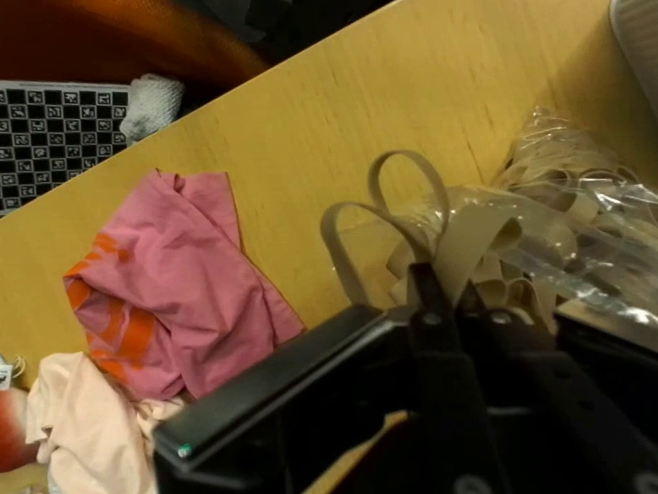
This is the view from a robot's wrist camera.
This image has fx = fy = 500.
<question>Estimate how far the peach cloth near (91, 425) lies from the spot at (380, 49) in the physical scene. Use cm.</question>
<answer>around 39.8 cm</answer>
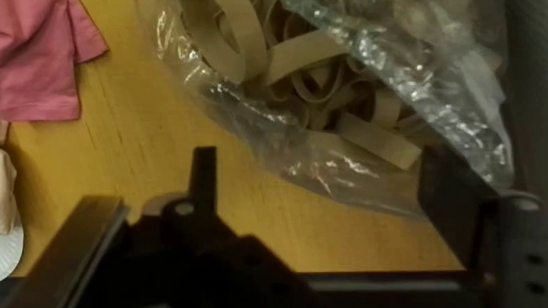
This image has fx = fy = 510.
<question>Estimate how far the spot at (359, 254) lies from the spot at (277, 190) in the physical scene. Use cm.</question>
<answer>around 9.5 cm</answer>
